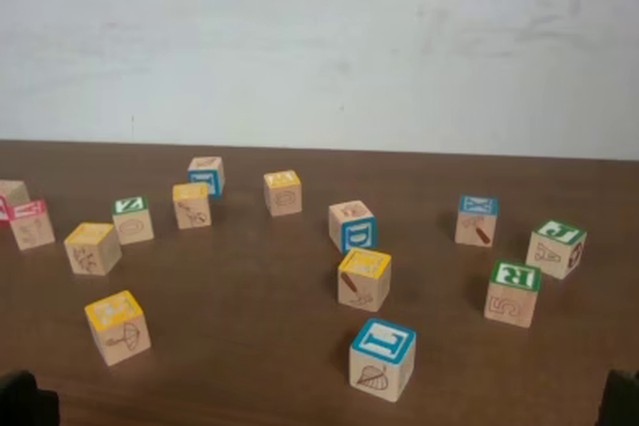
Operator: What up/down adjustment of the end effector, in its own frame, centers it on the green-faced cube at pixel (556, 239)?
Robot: Go 4.7 inches down.
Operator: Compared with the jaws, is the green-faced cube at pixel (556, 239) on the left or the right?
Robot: Right, that's it.
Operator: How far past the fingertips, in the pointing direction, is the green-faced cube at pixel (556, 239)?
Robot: About 11.5 inches.
